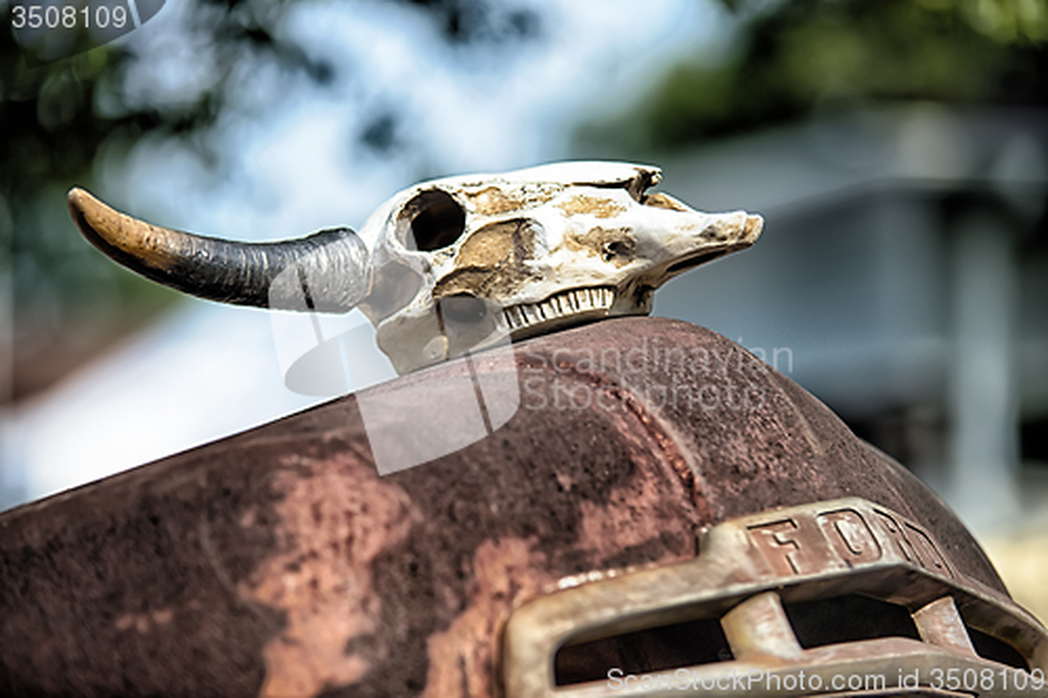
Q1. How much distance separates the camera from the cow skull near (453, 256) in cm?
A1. About 138 cm.

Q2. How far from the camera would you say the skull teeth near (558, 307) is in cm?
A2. Its depth is about 139 cm.

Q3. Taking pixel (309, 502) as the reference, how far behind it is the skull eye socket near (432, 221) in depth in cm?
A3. Just about 40 cm.

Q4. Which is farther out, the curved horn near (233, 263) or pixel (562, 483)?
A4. The curved horn near (233, 263), by depth.

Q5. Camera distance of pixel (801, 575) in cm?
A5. The camera is 110 cm from pixel (801, 575).

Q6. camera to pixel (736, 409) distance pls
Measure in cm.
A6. Pixel (736, 409) sits about 125 cm away.

